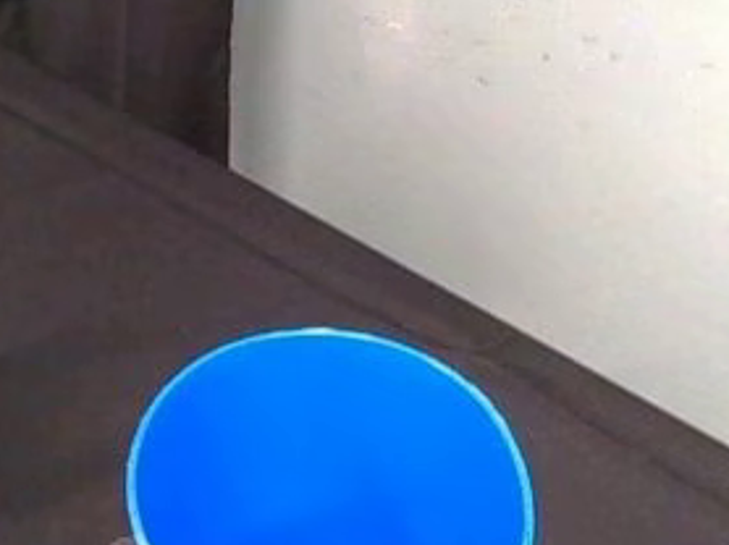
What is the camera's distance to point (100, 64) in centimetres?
90.7

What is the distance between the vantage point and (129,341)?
479 mm

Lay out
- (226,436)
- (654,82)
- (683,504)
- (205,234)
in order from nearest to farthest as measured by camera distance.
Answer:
1. (226,436)
2. (683,504)
3. (205,234)
4. (654,82)

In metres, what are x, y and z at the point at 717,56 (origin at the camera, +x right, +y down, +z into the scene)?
(0.223, -0.138, 0.682)

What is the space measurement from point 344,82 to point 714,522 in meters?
0.584

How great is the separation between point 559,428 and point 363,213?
1.712 feet

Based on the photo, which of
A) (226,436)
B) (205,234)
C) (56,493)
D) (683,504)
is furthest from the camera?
(205,234)

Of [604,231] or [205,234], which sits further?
[604,231]

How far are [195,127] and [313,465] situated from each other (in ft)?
2.377

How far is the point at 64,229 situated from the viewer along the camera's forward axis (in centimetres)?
55.6

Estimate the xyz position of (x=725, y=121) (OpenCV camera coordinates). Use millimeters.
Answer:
(231, -98, 693)

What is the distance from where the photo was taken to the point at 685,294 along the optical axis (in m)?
0.757

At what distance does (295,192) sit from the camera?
102.3 centimetres

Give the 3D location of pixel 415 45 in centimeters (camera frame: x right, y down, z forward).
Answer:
(4.0, -18.6, 85.0)

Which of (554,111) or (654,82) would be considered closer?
(654,82)

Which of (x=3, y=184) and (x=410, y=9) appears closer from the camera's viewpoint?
(x=3, y=184)

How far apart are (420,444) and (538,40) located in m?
0.639

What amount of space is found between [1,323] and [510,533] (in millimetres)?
376

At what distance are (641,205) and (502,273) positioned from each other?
0.149 m

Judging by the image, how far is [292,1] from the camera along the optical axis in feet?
3.050

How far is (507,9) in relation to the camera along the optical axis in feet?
2.553

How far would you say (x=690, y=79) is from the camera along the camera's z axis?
2.293 ft

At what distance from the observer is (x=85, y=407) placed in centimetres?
43.8
